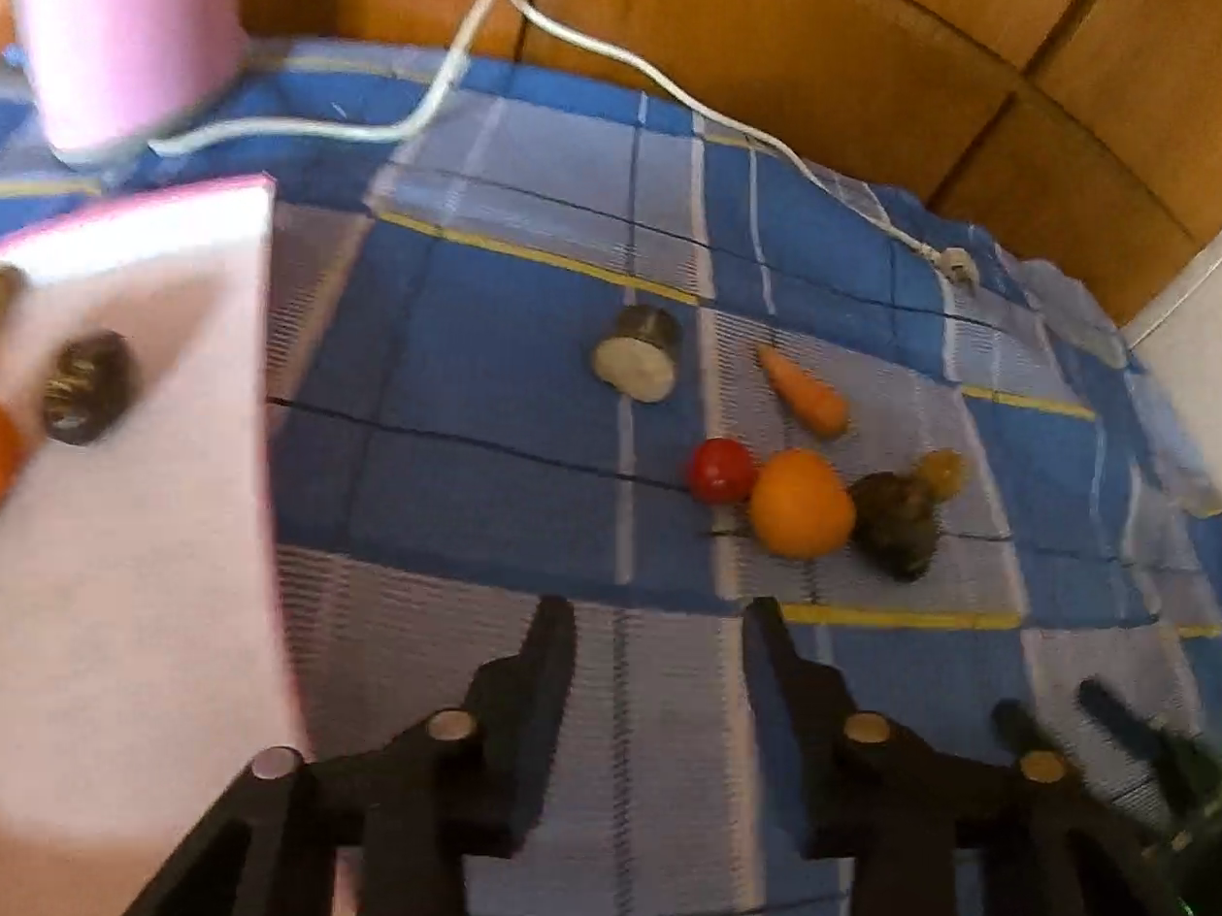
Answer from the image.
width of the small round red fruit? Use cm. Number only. 2.5
